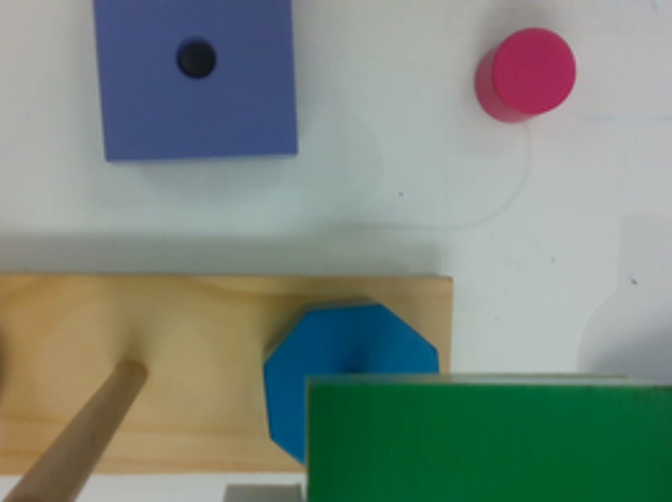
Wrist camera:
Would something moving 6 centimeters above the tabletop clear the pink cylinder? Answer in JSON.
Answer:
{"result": true}
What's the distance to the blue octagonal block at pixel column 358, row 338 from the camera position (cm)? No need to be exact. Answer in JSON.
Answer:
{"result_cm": 31}
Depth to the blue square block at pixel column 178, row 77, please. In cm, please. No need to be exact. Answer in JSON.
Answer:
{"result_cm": 31}
